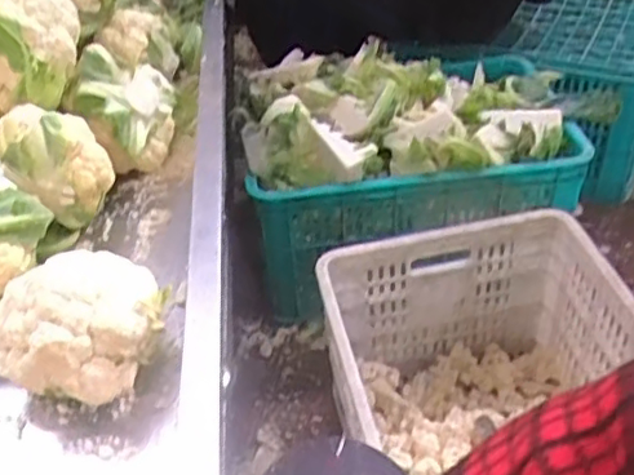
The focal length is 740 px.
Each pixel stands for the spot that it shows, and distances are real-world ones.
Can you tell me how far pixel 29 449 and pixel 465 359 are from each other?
2.133 feet

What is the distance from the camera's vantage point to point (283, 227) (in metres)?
1.118

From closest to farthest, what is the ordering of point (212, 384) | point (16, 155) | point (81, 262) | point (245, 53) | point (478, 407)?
point (212, 384)
point (81, 262)
point (16, 155)
point (478, 407)
point (245, 53)

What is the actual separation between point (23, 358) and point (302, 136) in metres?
0.618

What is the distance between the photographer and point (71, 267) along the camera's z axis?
0.650 m

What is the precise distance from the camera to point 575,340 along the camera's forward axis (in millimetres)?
1050

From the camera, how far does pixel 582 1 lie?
168.7cm

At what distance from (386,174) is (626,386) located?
0.873 m

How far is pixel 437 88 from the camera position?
3.845ft

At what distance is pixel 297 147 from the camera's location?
1.141 meters

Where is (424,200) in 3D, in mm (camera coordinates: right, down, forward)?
(163, -56, 1124)

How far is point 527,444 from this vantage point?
26.5cm

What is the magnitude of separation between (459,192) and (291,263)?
0.280m

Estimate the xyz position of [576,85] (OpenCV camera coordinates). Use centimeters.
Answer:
(46.4, -27.1, 132.9)

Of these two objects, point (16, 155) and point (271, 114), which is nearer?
point (16, 155)

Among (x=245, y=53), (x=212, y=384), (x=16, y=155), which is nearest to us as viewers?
(x=212, y=384)

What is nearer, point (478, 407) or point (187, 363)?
point (187, 363)

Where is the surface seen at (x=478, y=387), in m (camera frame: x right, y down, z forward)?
(0.231, 0.215, 1.059)

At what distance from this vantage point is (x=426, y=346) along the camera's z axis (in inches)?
43.77

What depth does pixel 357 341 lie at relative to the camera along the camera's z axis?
3.608ft

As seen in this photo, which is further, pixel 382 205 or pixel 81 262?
pixel 382 205

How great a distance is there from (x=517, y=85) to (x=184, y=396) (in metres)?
0.862

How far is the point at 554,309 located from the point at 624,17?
76.8cm
